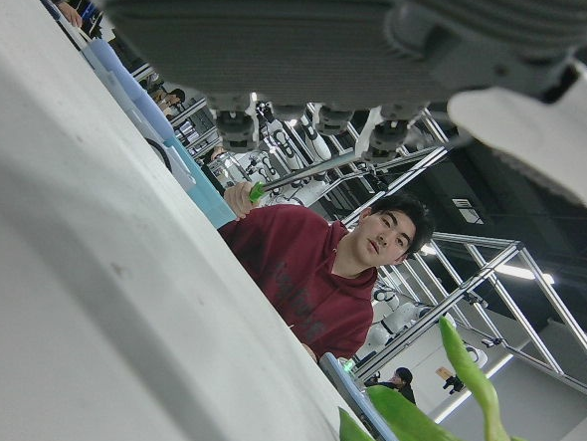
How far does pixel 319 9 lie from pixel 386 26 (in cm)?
1.2

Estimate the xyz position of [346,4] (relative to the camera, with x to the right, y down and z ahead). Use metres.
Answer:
(0.009, -0.036, 0.076)

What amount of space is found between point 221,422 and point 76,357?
0.179 feet

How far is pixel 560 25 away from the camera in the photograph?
0.222ft

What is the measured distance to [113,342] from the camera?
0.10 metres

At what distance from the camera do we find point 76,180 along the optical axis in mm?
157

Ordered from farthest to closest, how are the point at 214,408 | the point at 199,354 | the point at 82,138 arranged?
the point at 82,138 > the point at 199,354 > the point at 214,408

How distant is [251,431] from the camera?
142 millimetres

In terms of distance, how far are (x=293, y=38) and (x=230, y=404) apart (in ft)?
0.36

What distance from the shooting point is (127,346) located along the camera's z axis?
0.341ft

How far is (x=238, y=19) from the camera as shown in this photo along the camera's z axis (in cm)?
8.0

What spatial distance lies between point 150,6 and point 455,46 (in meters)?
0.05

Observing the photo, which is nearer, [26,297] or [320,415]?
[26,297]

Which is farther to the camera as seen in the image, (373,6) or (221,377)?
(221,377)

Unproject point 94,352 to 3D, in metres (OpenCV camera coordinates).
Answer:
(-0.039, 0.026, 0.089)

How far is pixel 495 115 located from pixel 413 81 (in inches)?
0.68

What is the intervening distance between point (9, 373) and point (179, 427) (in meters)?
0.04

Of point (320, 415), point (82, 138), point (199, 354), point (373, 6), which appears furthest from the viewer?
point (320, 415)

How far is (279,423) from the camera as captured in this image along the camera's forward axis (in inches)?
7.04

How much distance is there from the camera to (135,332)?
0.371 ft

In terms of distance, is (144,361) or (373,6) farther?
(144,361)

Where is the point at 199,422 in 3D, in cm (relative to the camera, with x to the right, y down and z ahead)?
(-2.3, 4.9, 11.2)

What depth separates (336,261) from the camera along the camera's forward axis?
128.2 cm
